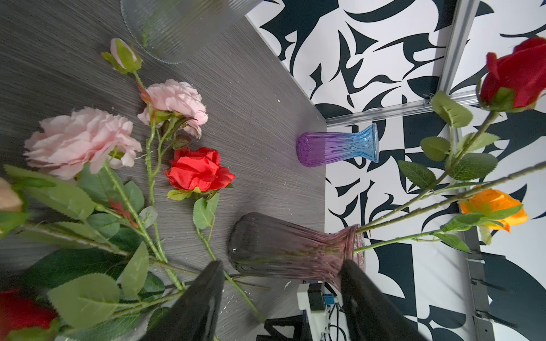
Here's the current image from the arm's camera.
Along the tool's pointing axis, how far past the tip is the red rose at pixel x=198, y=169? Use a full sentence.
The red rose at pixel x=198, y=169 lies ahead of the gripper tips, along the gripper axis, by 15.8 centimeters.

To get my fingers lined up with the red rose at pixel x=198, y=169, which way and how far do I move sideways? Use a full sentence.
Relative to the jaws, the side-to-side position of the red rose at pixel x=198, y=169 is 10.4 centimeters left.

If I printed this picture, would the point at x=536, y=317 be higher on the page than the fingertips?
No.

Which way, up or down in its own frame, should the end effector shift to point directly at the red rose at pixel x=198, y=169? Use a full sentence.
To aim directly at the red rose at pixel x=198, y=169, the end effector must shift, in its own frame, down.

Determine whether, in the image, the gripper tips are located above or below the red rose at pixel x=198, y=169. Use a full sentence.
In the image, the gripper tips are below the red rose at pixel x=198, y=169.

